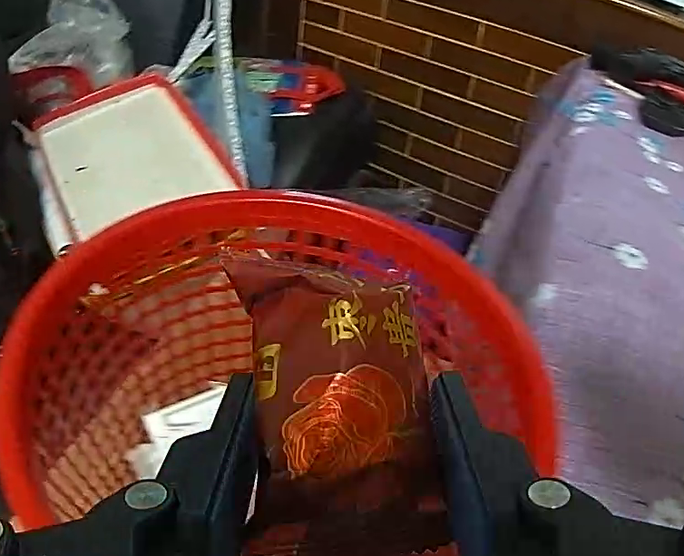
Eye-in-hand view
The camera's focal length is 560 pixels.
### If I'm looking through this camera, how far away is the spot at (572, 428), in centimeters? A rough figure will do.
23 centimeters

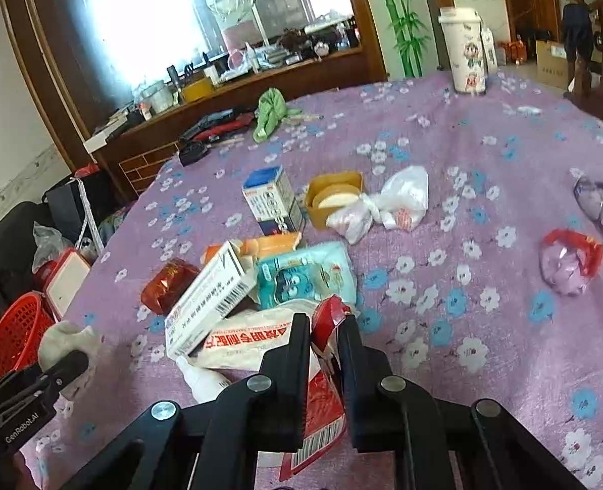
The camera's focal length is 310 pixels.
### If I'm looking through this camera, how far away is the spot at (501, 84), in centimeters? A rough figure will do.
50 centimeters

